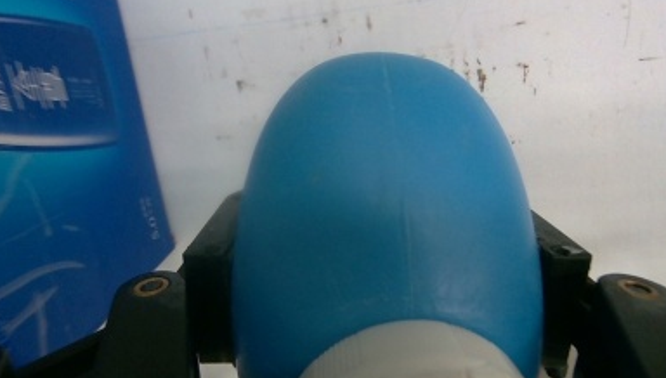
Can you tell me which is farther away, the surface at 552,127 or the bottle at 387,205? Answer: The surface at 552,127.
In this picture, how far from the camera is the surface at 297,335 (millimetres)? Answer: 66 millimetres.
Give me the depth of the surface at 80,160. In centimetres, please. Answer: 19.5 centimetres.
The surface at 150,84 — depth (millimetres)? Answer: 272 millimetres.
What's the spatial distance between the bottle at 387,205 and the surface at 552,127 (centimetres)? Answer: 28.6 centimetres.
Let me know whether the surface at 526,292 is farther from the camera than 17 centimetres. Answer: No.
